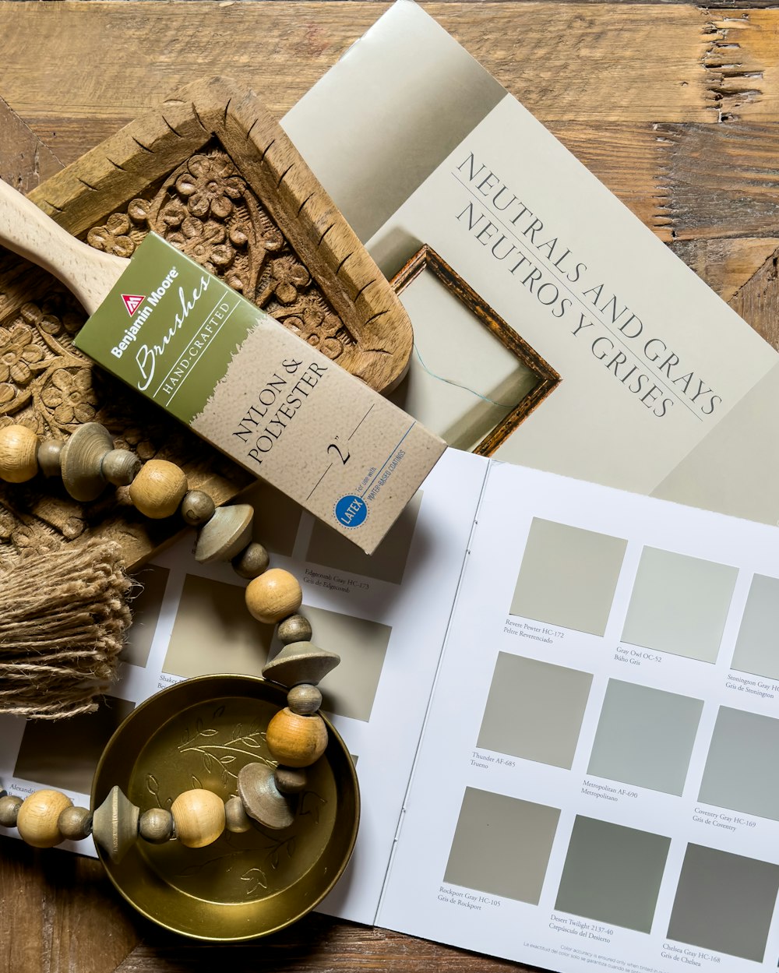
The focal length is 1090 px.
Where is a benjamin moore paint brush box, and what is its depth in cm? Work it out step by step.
Pixel: (259, 394)
Edges: (113, 289), (407, 499)
Size in pixels = sqrt((407 - 113)^2 + (499 - 289)^2) = 361 px
True size ≈ 16.0 cm
Depth = focal length * true size / size in pixels = 1090 * 16.0 / 361 = 48.3 cm
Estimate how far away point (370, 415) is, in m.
0.49
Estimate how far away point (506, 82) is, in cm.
54.6
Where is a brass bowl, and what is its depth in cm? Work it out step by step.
Pixel: (233, 862)
Edges: (163, 691), (283, 926)
Size in pixels = sqrt((283 - 163)^2 + (926 - 691)^2) = 264 px
True size ≈ 12.5 cm
Depth = focal length * true size / size in pixels = 1090 * 12.5 / 264 = 51.6 cm
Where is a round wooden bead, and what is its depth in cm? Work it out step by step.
Pixel: (116, 824)
Edges: (114, 784), (114, 861)
Size in pixels = 861 - 784 = 77 px
True size ≈ 3.4 cm
Depth = focal length * true size / size in pixels = 1090 * 3.4 / 77 = 48.1 cm
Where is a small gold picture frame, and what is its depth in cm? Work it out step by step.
Pixel: (509, 342)
Edges: (421, 246), (511, 433)
Size in pixels = sqrt((511 - 421)^2 + (433 - 246)^2) = 208 px
True size ≈ 10.2 cm
Depth = focal length * true size / size in pixels = 1090 * 10.2 / 208 = 53.5 cm
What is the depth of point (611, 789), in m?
0.53
